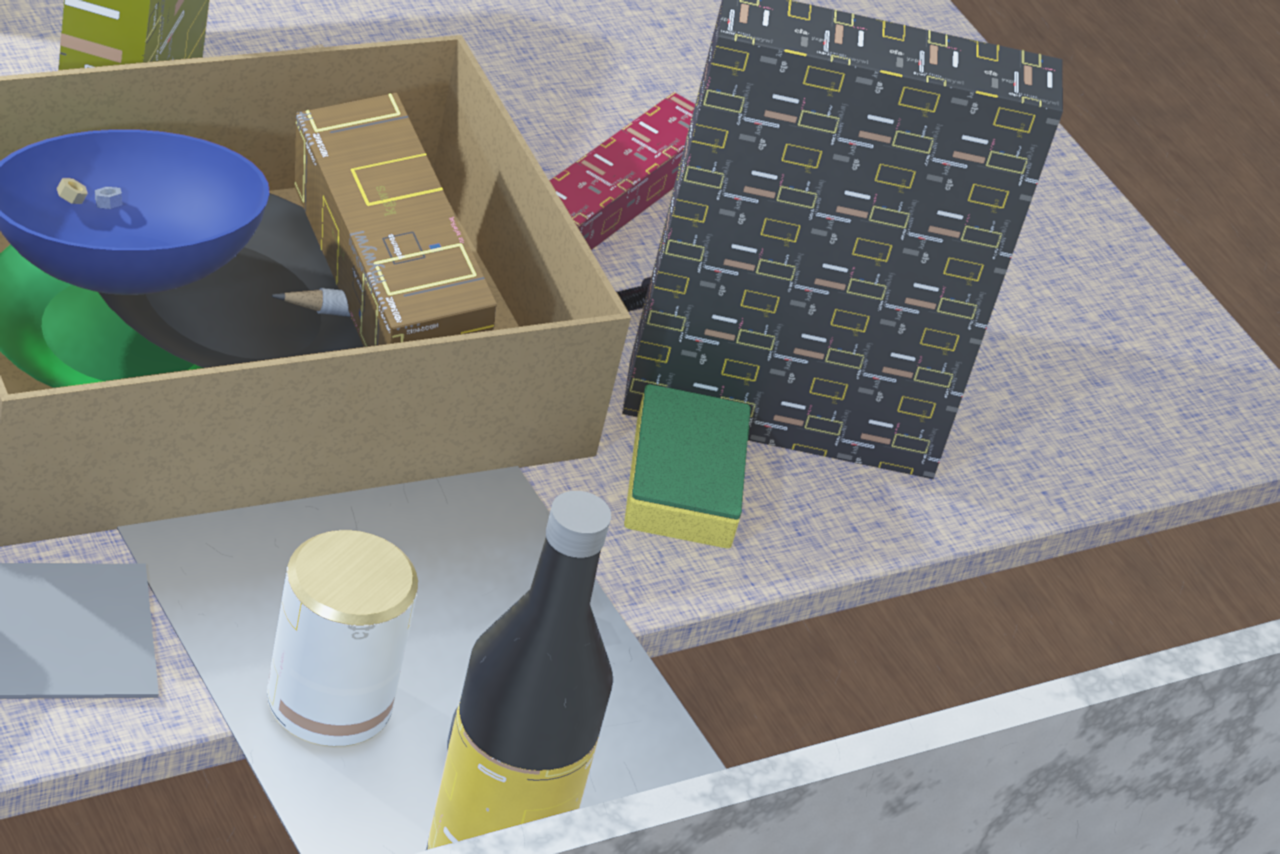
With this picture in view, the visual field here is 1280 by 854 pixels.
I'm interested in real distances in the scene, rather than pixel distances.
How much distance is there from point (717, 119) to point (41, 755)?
555mm

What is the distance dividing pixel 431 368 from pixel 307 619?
234 mm

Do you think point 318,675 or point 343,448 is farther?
point 343,448

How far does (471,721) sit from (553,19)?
0.903 metres

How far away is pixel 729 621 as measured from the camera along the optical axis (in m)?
1.968

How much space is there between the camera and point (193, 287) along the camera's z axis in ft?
6.659

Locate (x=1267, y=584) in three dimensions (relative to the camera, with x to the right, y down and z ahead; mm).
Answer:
(618, 155, 3093)

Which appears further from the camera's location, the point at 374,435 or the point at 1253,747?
the point at 374,435

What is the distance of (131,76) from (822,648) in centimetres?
107.7

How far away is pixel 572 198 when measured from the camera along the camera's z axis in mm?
2177

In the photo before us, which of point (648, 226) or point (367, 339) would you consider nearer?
point (367, 339)

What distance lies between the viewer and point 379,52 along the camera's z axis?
2130mm

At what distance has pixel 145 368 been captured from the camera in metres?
2.011

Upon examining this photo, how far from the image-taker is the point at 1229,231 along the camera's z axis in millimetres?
3523

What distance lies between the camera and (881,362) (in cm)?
202.8

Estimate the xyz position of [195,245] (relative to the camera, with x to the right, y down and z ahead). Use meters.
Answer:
(-0.267, -0.109, 1.888)

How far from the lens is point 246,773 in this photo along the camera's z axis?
8.725ft

